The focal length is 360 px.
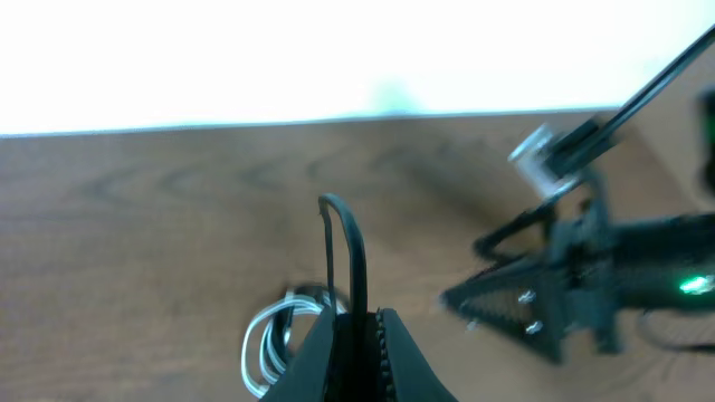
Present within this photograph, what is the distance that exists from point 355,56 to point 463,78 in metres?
0.216

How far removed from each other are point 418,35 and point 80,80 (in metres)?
0.449

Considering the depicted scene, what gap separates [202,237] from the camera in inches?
18.65

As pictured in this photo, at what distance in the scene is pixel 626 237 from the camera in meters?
0.218

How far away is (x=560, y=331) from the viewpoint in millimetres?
198

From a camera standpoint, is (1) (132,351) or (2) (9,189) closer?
(1) (132,351)

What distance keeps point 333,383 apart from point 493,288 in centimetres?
17.9

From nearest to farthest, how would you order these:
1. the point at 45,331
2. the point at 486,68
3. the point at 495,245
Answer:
the point at 495,245 < the point at 45,331 < the point at 486,68

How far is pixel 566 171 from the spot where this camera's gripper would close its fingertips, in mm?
178

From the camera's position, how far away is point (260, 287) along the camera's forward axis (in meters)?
0.460

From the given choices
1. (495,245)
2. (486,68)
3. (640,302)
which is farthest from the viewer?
(486,68)

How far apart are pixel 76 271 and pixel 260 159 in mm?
268

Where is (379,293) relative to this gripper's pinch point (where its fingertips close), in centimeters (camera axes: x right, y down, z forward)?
(2.7, 9.1, 40.0)

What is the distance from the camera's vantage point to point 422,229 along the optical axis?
0.564 metres

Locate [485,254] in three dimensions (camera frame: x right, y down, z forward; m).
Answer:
(0.112, 0.047, 0.324)

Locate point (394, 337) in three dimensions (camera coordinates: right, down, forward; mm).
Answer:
(7, 28, 76)

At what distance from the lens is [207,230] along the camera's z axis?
479 millimetres

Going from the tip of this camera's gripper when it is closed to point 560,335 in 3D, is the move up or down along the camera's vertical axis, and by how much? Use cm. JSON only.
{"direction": "down", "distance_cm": 4.0}

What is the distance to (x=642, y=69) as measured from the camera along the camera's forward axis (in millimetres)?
772

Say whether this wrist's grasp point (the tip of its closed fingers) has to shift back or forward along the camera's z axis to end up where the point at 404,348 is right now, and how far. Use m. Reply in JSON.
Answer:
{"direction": "back", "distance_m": 0.024}

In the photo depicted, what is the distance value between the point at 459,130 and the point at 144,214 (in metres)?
0.547

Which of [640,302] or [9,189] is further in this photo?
[9,189]

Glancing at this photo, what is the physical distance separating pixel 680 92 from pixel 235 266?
0.943 metres

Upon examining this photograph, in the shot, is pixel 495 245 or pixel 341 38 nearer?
pixel 495 245

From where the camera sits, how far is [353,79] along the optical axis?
0.569 m

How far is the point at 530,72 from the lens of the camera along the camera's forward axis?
0.674 metres

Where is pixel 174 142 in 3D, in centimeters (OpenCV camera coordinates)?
(-27.3, -8.7, 53.3)
